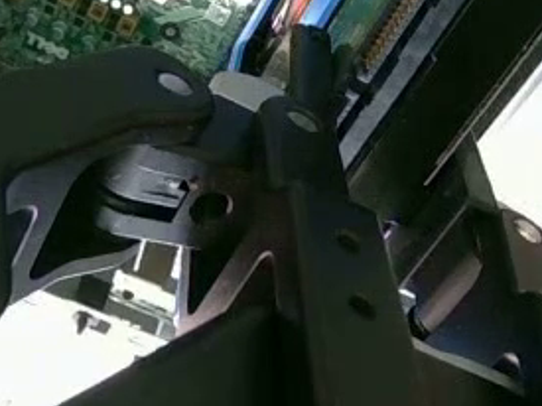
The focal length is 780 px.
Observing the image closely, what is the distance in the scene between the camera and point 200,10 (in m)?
0.45

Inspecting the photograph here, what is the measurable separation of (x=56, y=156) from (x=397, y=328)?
43mm

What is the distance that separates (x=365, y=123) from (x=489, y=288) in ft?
0.13

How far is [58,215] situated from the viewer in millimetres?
107

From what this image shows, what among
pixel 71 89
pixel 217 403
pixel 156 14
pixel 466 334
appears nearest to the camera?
pixel 217 403

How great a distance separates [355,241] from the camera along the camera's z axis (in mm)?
95

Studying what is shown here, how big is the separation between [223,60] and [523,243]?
0.35 m

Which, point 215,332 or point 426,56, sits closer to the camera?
point 215,332

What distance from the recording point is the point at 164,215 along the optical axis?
0.12 m

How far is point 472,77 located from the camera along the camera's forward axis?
13.2cm

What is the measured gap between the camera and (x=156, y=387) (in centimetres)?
7.4

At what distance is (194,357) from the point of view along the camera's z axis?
0.08 m

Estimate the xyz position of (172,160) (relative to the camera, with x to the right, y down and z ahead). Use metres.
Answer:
(-0.014, -0.006, 0.112)

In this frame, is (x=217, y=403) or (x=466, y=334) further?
(x=466, y=334)

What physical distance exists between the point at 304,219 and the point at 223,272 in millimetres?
25

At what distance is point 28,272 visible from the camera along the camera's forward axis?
10.5 cm

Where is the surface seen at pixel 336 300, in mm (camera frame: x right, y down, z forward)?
(7, 10, 84)

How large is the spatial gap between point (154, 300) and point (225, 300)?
0.32m

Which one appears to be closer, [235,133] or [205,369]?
[205,369]

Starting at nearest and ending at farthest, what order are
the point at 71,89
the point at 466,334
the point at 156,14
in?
the point at 71,89, the point at 466,334, the point at 156,14

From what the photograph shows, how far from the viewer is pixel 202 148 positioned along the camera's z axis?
0.11 m

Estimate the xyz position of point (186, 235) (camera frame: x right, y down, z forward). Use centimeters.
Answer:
(-1.3, 0.5, 12.1)

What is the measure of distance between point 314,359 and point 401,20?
0.252 feet
